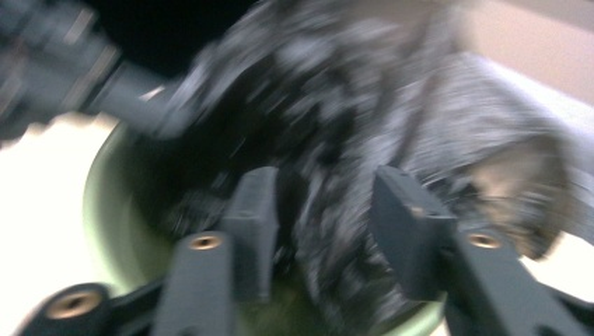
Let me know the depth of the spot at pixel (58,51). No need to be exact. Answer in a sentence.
That's 5 inches.
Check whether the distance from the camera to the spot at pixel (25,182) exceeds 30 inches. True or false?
false
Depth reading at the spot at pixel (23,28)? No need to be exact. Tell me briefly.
Somewhere near 5 inches.
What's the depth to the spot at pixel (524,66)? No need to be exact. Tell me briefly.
52 inches.
